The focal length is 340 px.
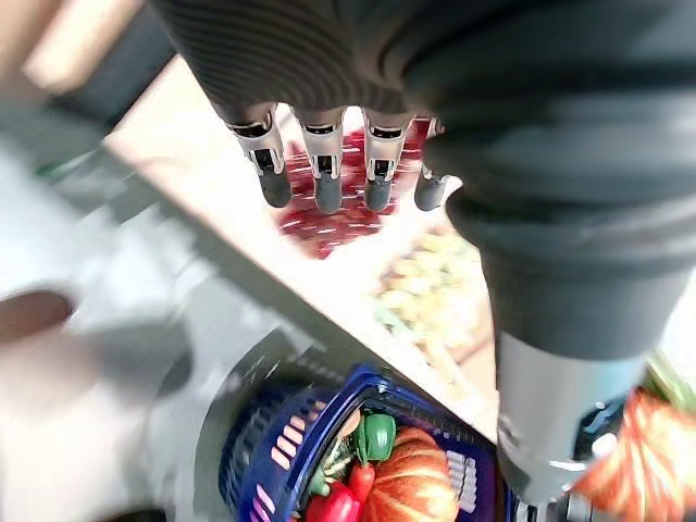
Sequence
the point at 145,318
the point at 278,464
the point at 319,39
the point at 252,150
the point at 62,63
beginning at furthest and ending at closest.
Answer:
the point at 145,318, the point at 278,464, the point at 62,63, the point at 252,150, the point at 319,39

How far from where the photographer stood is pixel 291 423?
45.8 cm

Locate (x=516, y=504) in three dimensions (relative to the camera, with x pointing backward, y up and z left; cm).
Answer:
(-62.7, -40.6, -29.4)

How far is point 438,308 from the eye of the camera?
40.4 centimetres

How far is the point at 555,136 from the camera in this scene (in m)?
0.048

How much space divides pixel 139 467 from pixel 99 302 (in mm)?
296

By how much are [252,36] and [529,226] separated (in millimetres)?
60

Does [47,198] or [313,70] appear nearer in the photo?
[313,70]

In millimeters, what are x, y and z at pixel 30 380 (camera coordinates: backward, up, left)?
(-523, -150, 500)

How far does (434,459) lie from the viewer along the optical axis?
593 millimetres

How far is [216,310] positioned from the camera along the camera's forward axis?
673 millimetres

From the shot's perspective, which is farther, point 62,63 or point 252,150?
point 62,63

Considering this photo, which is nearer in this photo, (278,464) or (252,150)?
(252,150)

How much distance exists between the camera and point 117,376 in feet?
1.925

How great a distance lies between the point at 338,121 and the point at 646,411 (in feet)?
2.212

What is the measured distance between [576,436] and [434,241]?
363 mm

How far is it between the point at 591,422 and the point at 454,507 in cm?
62.5

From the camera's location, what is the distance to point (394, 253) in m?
0.415

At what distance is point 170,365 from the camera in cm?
63.0

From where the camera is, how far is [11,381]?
20.07 inches

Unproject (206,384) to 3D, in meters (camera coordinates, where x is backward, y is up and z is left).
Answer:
(-0.663, -0.198, 0.290)

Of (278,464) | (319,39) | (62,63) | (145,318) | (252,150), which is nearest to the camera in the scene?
(319,39)

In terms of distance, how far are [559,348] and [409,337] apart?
34.1 cm
